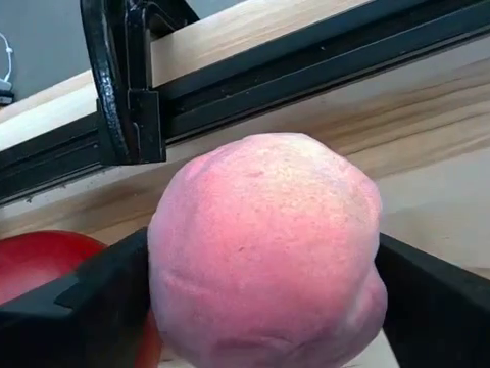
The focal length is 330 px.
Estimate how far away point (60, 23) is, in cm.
107.8
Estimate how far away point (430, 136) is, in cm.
11.5
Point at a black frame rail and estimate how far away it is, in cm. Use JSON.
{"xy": [390, 32], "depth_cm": 10.7}
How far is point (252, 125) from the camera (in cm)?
13.0
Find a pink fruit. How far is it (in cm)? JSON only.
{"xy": [270, 294], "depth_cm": 7.0}
